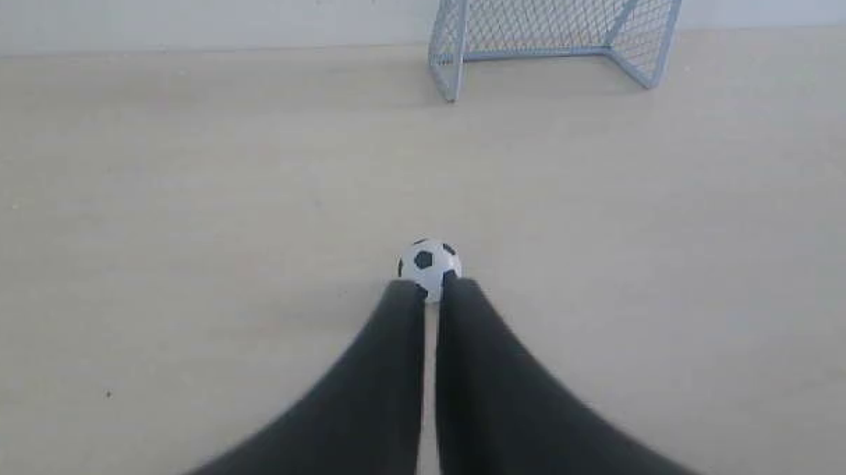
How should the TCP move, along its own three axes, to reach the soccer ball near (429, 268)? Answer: 0.4 centimetres left / 10.1 centimetres down / 22.5 centimetres forward
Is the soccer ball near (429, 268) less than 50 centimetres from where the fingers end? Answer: yes
